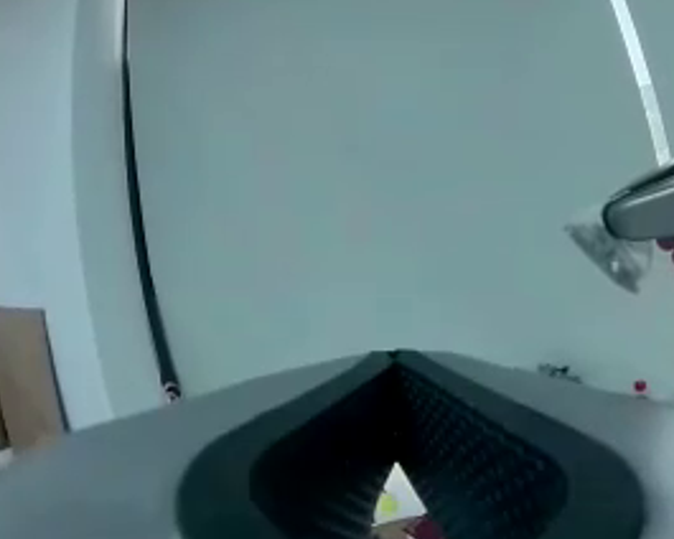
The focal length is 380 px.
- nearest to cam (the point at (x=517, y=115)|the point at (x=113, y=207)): The point at (x=517, y=115).
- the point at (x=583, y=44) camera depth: 77.0 centimetres.
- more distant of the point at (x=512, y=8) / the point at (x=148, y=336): The point at (x=148, y=336).
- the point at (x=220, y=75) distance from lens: 118.7 centimetres.
